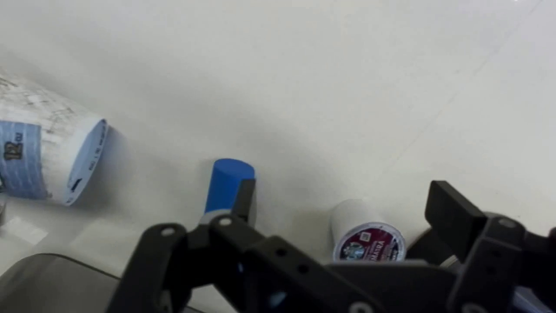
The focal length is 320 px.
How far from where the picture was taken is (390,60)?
21.8cm

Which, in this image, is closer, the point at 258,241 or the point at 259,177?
the point at 258,241

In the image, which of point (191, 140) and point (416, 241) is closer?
point (191, 140)

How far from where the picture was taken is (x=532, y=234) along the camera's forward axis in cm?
11.7

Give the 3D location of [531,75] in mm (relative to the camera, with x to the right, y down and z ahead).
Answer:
(177, -58, 224)

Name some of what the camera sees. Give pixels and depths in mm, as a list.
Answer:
- blue block (224, 186): 216 mm

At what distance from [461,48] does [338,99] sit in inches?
3.50

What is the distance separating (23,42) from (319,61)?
0.635 ft

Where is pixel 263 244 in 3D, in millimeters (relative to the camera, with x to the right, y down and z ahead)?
(-5, 26, 95)

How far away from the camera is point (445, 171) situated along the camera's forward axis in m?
0.25

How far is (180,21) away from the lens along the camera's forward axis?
20.5cm

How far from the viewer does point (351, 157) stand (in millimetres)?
242

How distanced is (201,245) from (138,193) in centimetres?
15.8

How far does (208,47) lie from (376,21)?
11.2cm

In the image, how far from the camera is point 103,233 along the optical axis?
25.7 cm

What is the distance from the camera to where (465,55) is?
8.59 inches

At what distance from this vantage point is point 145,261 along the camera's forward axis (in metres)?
0.09

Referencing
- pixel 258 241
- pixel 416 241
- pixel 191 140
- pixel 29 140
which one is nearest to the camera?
pixel 258 241
